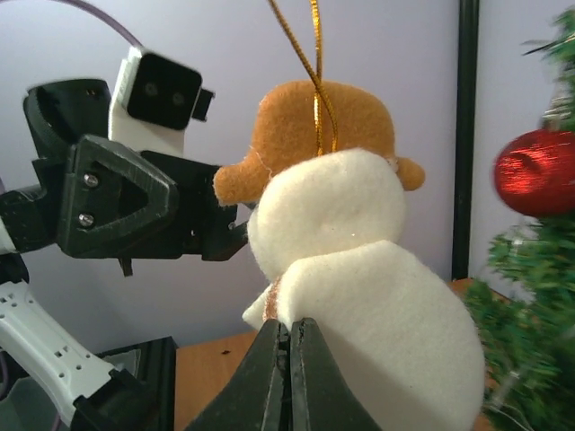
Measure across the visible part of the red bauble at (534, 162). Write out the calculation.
Real span ≈ 4.6 cm
Edges: (534, 131), (534, 215)
Span in the image = 215 - 131 = 84 px
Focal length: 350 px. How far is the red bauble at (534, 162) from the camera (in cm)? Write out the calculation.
Depth = focal length × real span / span in the image = 350 × 4.6 / 84 = 19.2 cm
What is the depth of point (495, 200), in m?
0.776
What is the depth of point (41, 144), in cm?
26.9
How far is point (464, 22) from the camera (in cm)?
74.0
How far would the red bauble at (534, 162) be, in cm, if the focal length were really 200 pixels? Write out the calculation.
Depth = focal length × real span / span in the image = 200 × 4.6 / 84 = 11.0 cm
